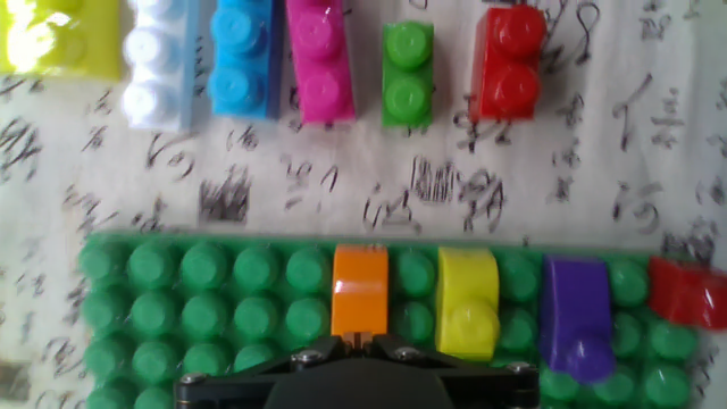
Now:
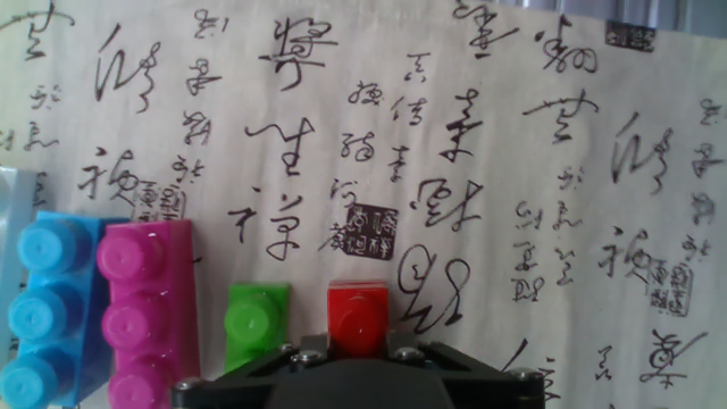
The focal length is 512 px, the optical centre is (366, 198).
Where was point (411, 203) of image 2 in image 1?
out of view
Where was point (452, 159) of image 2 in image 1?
out of view
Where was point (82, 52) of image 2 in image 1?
out of view
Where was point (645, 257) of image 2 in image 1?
out of view
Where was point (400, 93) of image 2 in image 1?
out of view
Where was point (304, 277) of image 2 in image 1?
[443, 24]
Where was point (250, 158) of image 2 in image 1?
out of view
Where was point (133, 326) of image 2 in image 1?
[318, 30]
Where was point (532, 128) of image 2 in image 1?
out of view
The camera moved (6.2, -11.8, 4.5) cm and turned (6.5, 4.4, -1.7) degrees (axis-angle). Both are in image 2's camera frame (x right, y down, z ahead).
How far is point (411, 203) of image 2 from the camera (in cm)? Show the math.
Same point in image 1: out of view, so can't triangulate
Estimated depth ~ 30.1 cm
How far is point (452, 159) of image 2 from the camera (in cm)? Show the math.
Same point in image 1: out of view, so can't triangulate
Estimated depth ~ 30.4 cm
